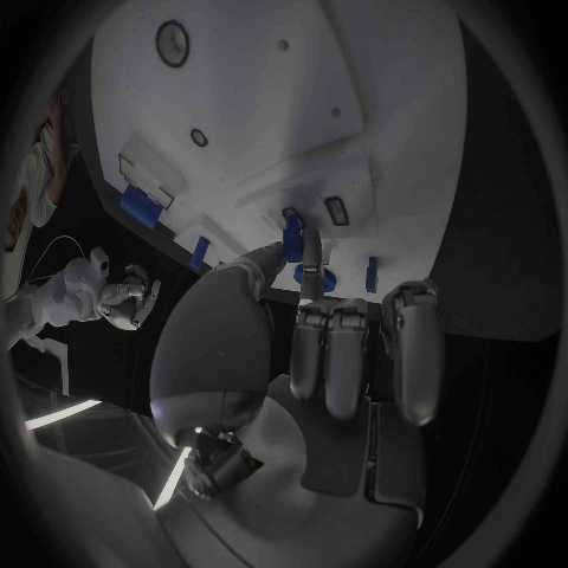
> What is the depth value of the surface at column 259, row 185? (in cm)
11.4 cm
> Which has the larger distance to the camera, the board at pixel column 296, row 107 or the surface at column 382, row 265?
the surface at column 382, row 265
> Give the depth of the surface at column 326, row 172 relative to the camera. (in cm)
8.2 cm
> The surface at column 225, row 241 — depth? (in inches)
8.0 in
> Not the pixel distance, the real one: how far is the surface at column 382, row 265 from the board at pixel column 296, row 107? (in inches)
5.5 in
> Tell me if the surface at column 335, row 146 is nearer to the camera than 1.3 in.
no
